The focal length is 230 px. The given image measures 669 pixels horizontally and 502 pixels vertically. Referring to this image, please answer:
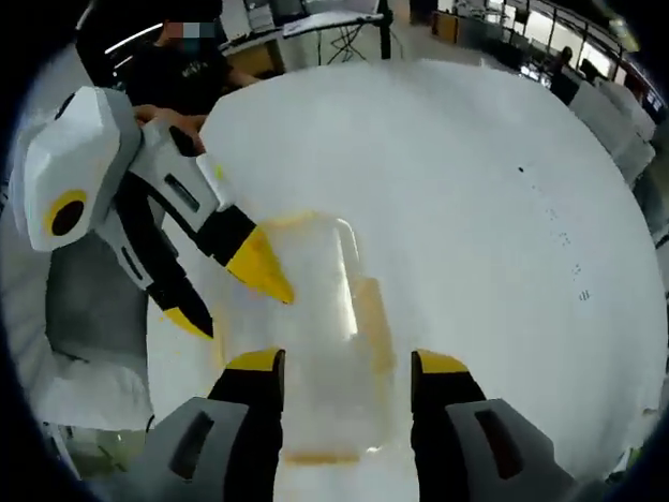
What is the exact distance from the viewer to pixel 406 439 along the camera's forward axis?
14.6 cm

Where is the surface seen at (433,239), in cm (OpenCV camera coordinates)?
(10.4, -1.2, 22.2)

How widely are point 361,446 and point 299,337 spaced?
0.124 meters

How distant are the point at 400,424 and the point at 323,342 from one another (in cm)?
10.8

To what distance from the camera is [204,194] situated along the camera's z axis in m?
0.096

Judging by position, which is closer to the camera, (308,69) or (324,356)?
(324,356)

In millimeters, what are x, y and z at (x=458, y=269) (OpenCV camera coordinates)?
(124, 19, 204)

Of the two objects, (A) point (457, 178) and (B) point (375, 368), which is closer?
(B) point (375, 368)

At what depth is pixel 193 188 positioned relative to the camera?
0.307 feet

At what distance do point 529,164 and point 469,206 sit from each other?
0.181 metres

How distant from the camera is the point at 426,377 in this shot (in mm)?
77

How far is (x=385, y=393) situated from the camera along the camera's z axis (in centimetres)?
16.9

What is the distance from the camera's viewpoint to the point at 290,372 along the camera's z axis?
189 mm

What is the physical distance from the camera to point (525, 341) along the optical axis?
158 millimetres

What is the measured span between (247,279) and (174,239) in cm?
25.9

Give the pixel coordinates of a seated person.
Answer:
(184, 56)

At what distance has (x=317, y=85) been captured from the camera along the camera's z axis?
1.376ft

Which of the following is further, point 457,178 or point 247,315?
point 457,178
